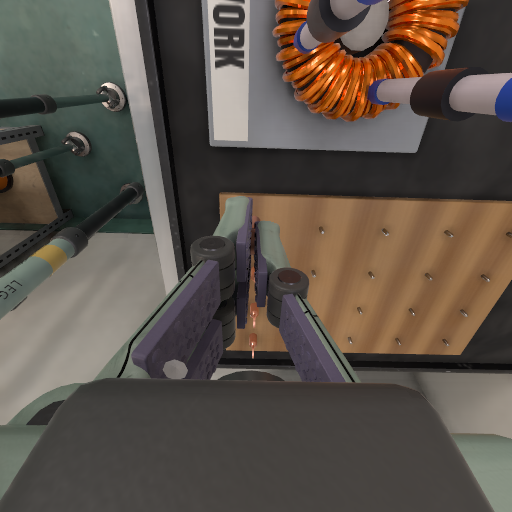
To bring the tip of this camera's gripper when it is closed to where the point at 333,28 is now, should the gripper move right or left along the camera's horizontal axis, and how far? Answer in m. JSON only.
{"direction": "right", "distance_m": 0.026}

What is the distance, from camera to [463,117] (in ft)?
0.310

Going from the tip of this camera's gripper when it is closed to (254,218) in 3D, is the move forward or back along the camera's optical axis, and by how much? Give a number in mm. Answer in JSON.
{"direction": "forward", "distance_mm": 23}

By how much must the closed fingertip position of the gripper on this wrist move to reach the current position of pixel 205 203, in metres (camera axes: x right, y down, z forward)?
(-0.045, -0.046, 0.113)

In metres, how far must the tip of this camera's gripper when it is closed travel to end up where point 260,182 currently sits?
0.120

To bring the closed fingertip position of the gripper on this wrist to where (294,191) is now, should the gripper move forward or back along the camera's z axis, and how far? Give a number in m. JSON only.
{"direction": "forward", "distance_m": 0.107}

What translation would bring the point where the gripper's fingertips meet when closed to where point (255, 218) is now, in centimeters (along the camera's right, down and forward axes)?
(0.1, -1.9, 2.3)

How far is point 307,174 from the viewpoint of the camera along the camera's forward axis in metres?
0.232

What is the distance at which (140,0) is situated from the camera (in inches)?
6.49

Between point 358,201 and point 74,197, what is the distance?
1.391 metres

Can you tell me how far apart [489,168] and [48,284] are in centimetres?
110.4

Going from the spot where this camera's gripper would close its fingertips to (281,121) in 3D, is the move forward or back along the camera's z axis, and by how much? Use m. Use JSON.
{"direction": "forward", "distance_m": 0.066}

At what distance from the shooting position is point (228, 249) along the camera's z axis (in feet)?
0.288

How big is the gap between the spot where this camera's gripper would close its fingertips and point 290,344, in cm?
5.6

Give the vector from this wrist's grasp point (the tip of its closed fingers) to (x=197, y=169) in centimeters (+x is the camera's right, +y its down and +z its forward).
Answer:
(-4.9, -7.2, 9.7)

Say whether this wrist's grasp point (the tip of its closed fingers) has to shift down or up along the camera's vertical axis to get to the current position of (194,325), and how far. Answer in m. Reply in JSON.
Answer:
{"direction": "down", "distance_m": 0.022}

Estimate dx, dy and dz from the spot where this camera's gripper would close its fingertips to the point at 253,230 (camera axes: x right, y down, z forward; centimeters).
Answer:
(0.0, -1.0, 0.4)

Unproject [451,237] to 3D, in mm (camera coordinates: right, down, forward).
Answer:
(189, -18, 256)

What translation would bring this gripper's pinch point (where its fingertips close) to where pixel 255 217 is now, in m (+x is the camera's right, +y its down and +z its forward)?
(0.001, -0.020, 0.025)

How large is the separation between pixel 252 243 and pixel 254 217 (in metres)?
0.028
